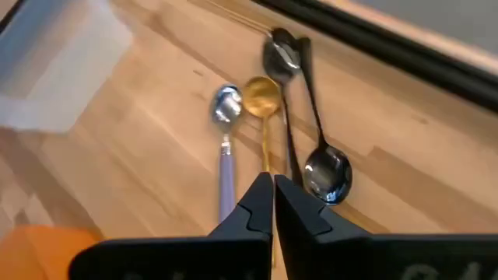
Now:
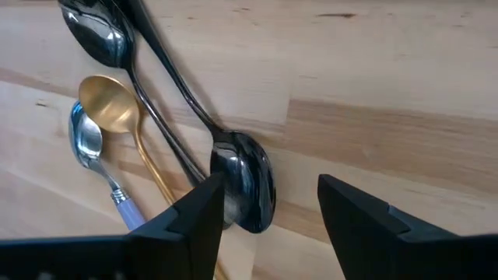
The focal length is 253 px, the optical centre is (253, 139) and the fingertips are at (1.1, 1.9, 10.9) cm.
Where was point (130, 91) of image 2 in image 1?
[279, 96]
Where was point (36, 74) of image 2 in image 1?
[208, 56]
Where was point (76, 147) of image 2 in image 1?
[214, 110]
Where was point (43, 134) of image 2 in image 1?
[184, 91]
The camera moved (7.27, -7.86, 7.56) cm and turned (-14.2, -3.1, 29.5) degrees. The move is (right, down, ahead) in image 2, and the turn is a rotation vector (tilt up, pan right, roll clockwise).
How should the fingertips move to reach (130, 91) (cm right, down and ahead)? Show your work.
Same point in image 1: (279, 96)
Lens distortion: small
Corrected for the turn = (279, 96) rotated by (14.2, 3.1, -29.5) degrees = (252, 18)
Disparity in x = 252 − 130 = 122 px
Pixels from centre = 252 − 253 = -1 px
Depth = (focal length × move right − pixels from centre × move ahead) ÷ disparity = (253 × 7.27 − (-1) × 7.56) ÷ 122 = (1839.31 − (-7.56)) ÷ 122 = 1846.87 ÷ 122 = 15.1 cm
Right of the camera = (x − centre x) × depth ÷ focal length = (130 − 253) × 15.1 ÷ 253 = -7.3 cm
Down from the camera = (y − centre y) × depth ÷ focal length = (91 − 139) × 15.1 ÷ 253 = -2.9 cm
Offset = (right, down, depth) − fingertips = (-7.3, -2.9, 15.1) − (1.1, 1.9, 10.9) = (-8.4, -4.8, 4.2) cm
Between the fingers? no
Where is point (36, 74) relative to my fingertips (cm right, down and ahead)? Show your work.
Same point in image 1: (208, 56)
Lens distortion: small
Corrected for the turn = (208, 56) rotated by (14.2, 3.1, -29.5) degrees = (163, 18)
Disparity in x = 163 − 36 = 127 px
Pixels from centre = 163 − 253 = -90 px
Depth = (focal length × move right − pixels from centre × move ahead) ÷ disparity = (253 × 7.27 − (-90) × 7.56) ÷ 127 = (1839.31 − (-680.4)) ÷ 127 = 2519.71 ÷ 127 = 19.8 cm
Right of the camera ≈ -17.3 cm
Down from the camera ≈ -5.2 cm
Offset = (right, down, depth) − fingertips = (-17.3, -5.2, 19.8) − (1.1, 1.9, 10.9) = (-18.4, -7.1, 8.9) cm
Between the fingers? no
